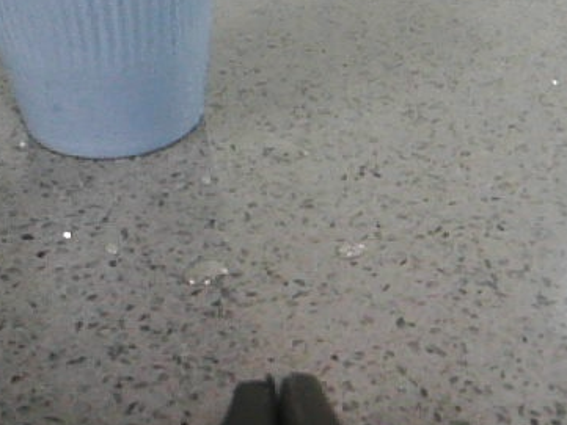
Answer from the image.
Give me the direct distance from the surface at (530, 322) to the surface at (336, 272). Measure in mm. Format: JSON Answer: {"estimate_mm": 47}
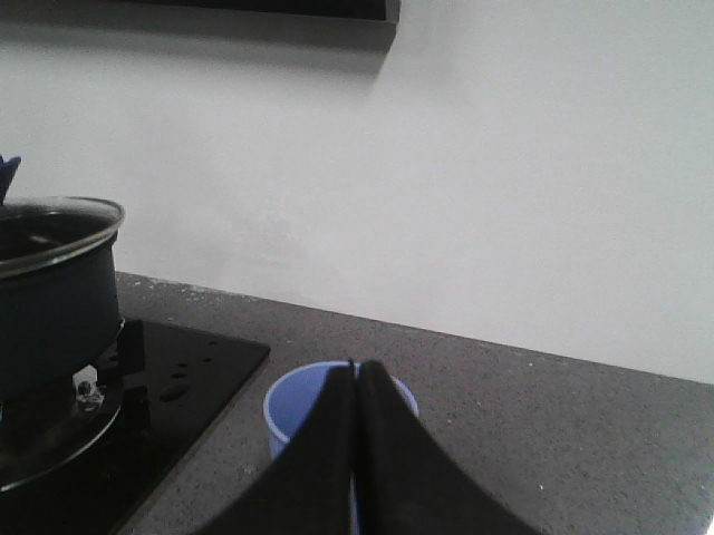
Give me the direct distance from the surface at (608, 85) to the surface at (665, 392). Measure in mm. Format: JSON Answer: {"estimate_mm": 285}
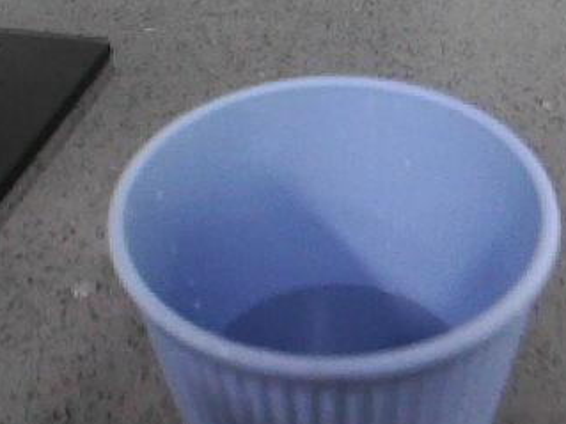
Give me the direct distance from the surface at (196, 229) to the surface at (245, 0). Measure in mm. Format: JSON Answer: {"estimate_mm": 274}
